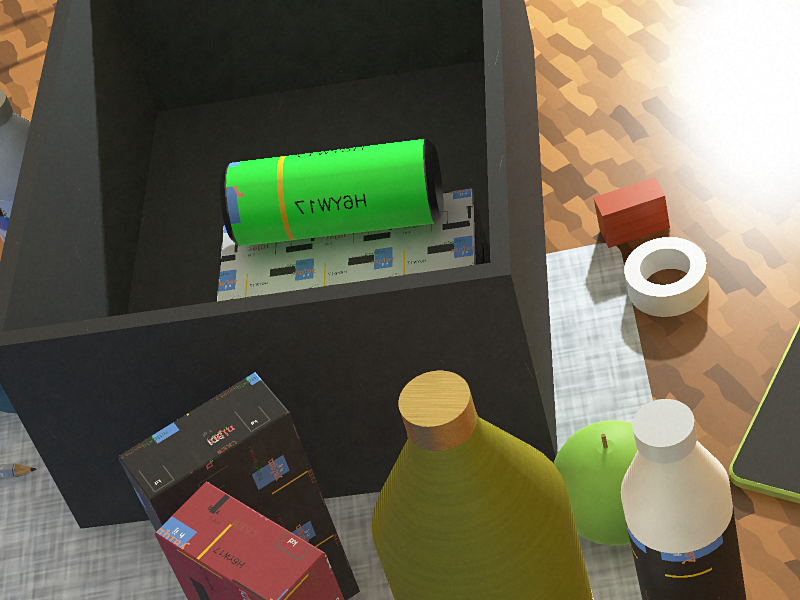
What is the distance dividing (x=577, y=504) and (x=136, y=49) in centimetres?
54.5

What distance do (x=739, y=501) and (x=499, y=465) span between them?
13.30 inches

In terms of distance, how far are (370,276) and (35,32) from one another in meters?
0.51

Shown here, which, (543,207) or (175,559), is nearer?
(175,559)

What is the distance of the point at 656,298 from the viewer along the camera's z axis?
119.8 centimetres

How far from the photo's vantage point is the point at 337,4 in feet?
4.53

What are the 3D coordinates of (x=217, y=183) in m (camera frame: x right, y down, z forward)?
(-0.132, -0.084, 1.384)

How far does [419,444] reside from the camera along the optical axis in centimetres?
78.9

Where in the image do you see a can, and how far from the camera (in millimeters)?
(332, 192), 1178 millimeters

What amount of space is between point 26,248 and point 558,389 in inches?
13.17

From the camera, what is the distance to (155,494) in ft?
3.21

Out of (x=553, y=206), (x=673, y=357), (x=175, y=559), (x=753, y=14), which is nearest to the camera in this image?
(x=175, y=559)

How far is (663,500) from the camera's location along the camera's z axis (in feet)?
3.09

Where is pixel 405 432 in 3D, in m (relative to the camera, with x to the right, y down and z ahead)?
(0.003, 0.077, 1.120)

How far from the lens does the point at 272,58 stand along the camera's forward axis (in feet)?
4.65

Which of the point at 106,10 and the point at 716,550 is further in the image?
the point at 106,10

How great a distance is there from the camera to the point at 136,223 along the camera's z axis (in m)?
1.36

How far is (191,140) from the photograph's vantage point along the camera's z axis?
4.670 ft
